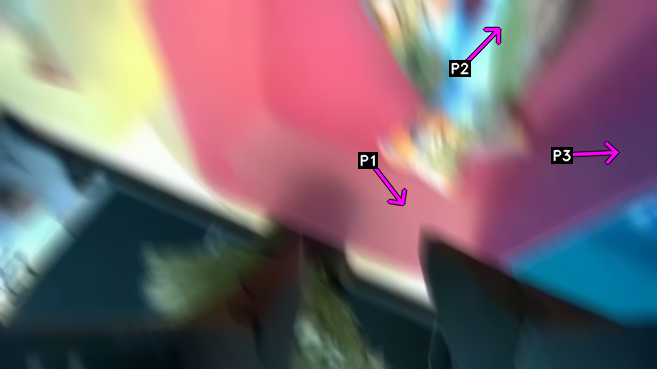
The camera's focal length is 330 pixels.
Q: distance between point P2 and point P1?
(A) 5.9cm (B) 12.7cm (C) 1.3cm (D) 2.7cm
B
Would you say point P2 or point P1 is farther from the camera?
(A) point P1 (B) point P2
A
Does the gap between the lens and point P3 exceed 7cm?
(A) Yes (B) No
A
